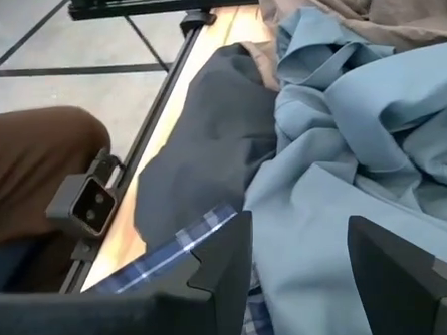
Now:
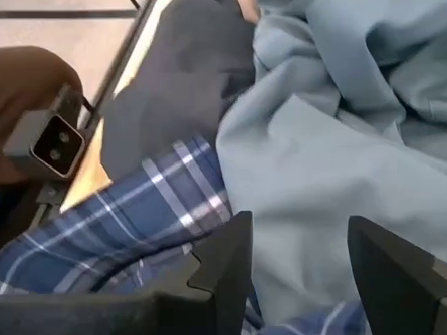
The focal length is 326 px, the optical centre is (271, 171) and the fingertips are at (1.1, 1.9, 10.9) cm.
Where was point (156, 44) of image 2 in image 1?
[184, 115]
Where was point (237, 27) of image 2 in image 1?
[258, 94]
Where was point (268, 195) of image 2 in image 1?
[293, 263]
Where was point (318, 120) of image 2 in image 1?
[338, 188]
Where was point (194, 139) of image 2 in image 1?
[224, 209]
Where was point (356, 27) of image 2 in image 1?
[369, 107]
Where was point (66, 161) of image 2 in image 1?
[100, 220]
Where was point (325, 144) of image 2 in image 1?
[346, 213]
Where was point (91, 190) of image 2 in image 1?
[122, 250]
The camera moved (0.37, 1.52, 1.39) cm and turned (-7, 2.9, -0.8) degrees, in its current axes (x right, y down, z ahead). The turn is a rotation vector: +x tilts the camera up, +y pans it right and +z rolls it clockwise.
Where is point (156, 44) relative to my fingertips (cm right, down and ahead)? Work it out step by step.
In image 1: (184, 115)
Lens distortion: small
Without the rotation = (184, 115) rotated by (7, -2.9, 0.8) degrees = (164, 70)
Disparity in y = 70 − 44 = 26 px
Pixels from centre = 70 − 171 = -101 px
Depth = (focal length × move down − pixels from centre × move ahead) ÷ disparity = (326 × 1.52 − (-101) × 1.39) ÷ 26 = (495.52 − (-140.39)) ÷ 26 = 635.91 ÷ 26 = 24.5 cm
Right of the camera = (x − centre x) × depth ÷ focal length = (156 − 271) × 24.5 ÷ 326 = -8.6 cm
Down from the camera = (y − centre y) × depth ÷ focal length = (44 − 171) × 24.5 ÷ 326 = -9.5 cm
Offset = (right, down, depth) − fingertips = (-8.6, -9.5, 24.5) − (1.1, 1.9, 10.9) = (-9.7, -11.4, 13.6) cm
Would closing now pinch that exact spot? no
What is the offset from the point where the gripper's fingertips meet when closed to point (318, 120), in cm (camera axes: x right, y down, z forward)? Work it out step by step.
In image 1: (338, 188)
Lens distortion: small
Without the rotation = (338, 188) rotated by (7, -2.9, 0.8) degrees = (321, 149)
Disparity in y = 149 − 120 = 29 px
Pixels from centre = 149 − 171 = -22 px
Depth = (focal length × move down − pixels from centre × move ahead) ÷ disparity = (326 × 1.52 − (-22) × 1.39) ÷ 29 = (495.52 − (-30.58)) ÷ 29 = 526.1 ÷ 29 = 18.1 cm
Right of the camera = (x − centre x) × depth ÷ focal length = (318 − 271) × 18.1 ÷ 326 = 2.6 cm
Down from the camera = (y − centre y) × depth ÷ focal length = (120 − 171) × 18.1 ÷ 326 = -2.8 cm
Offset = (right, down, depth) − fingertips = (2.6, -2.8, 18.1) − (1.1, 1.9, 10.9) = (1.5, -4.7, 7.2) cm
Would closing now pinch that exact spot? no
